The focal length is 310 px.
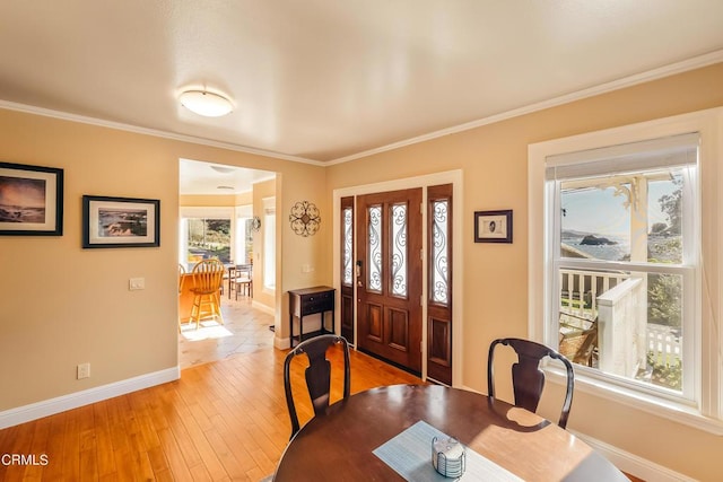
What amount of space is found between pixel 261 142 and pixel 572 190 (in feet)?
10.3

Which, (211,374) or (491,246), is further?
(211,374)

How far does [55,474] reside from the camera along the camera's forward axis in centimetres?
200

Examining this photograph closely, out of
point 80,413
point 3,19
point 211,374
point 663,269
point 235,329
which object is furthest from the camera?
point 235,329

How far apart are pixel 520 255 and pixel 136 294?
143 inches

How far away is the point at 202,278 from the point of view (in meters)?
4.99

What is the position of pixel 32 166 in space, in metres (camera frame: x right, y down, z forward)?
(-2.73, -0.62, 2.57)

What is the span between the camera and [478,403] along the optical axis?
1.57m

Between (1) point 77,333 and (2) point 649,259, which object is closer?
(2) point 649,259

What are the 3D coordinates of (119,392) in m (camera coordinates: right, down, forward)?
(-2.34, 1.46, 2.99)

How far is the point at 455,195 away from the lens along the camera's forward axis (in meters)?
3.04

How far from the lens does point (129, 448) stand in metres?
2.25

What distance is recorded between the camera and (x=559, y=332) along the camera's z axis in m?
2.47

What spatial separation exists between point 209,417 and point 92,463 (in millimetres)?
763

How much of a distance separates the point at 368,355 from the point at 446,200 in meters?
2.22

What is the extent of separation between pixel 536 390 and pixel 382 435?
938 millimetres

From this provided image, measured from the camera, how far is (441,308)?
10.4 ft

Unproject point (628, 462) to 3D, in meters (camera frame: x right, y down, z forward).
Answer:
(1.75, 1.45, 2.03)

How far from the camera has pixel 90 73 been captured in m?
2.04

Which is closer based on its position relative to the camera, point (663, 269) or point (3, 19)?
point (3, 19)

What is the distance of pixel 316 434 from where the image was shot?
4.32 feet

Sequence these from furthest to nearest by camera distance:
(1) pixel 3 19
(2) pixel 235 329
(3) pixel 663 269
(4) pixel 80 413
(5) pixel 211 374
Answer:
(2) pixel 235 329
(5) pixel 211 374
(4) pixel 80 413
(3) pixel 663 269
(1) pixel 3 19

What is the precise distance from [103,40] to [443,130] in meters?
2.65
